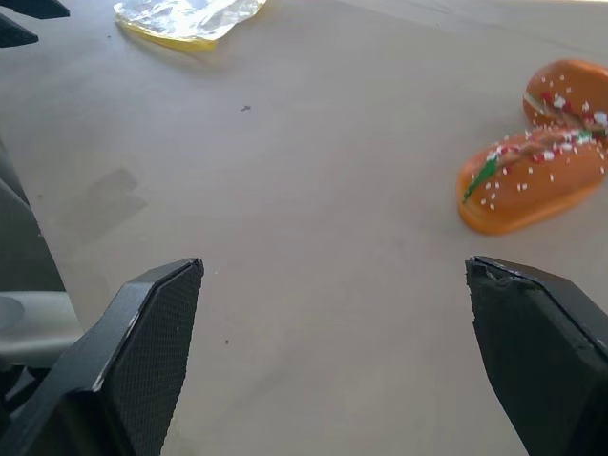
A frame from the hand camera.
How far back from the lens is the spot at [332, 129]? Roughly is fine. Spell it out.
twenty-nine centimetres
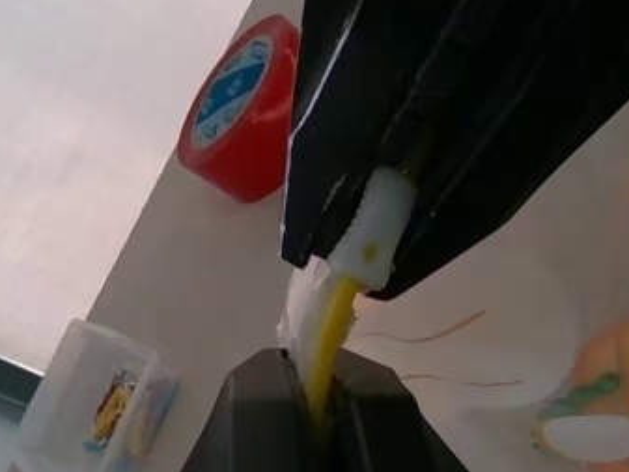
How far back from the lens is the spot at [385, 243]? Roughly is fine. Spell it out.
eight centimetres
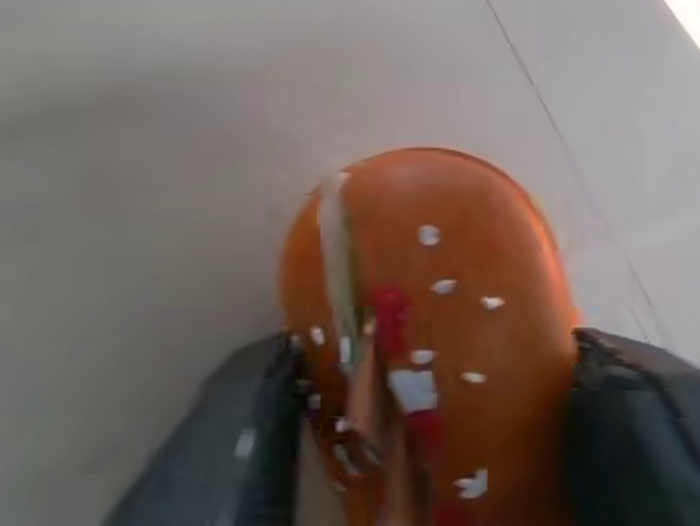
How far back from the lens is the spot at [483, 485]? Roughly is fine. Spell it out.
eight centimetres
